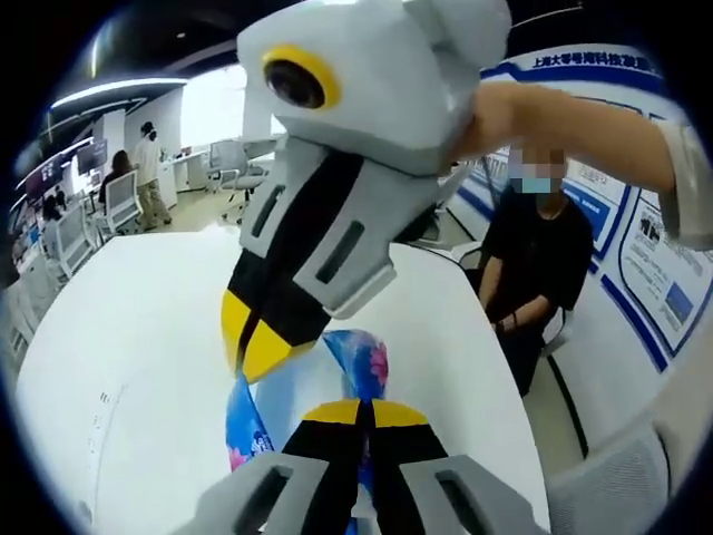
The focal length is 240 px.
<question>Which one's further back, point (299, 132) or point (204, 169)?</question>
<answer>point (204, 169)</answer>
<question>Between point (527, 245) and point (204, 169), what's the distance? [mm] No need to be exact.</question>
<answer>4284 millimetres</answer>
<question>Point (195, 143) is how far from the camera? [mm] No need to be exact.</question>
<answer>2731 millimetres</answer>
